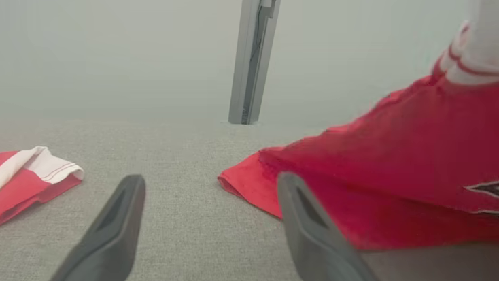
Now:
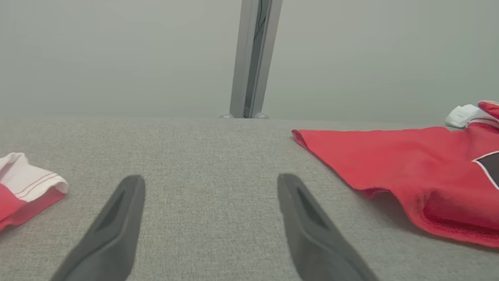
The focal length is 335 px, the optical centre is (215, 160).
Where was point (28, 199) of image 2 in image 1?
[52, 181]
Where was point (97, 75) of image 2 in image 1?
[107, 84]
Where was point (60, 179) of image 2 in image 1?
[78, 168]
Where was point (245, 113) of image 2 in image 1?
[243, 120]
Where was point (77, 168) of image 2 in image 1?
[90, 161]
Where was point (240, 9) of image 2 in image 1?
[238, 26]
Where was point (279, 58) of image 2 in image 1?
[274, 71]
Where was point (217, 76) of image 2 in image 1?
[217, 86]
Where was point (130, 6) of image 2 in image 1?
[138, 22]
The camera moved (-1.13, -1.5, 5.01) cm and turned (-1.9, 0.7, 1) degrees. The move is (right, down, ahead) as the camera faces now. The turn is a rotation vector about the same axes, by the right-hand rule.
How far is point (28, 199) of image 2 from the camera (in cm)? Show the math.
Same point in image 1: (52, 181)
Lens distortion: small
With the camera's turn undone = (52, 181) rotated by (1.9, -0.7, -1) degrees = (47, 173)
Shift in y = 173 - 199 = -26 px
Pixels from centre = 173 - 160 = 13 px
Depth = (focal length * move down - pixels from centre * move ahead) / shift = (335 * (-1.5) - 13 * 5.01) / (-26) = (-502.5 - 65.13) / (-26) = -567.63 / (-26) = 21.8 cm
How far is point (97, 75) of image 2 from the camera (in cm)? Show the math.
Same point in image 1: (107, 84)
Lens distortion: small
With the camera's turn undone = (107, 84) rotated by (1.9, -0.7, -1) degrees = (100, 74)
Shift in x = 100 - 97 = 3 px, too small to triangulate
Estimated depth: about 65.0 cm
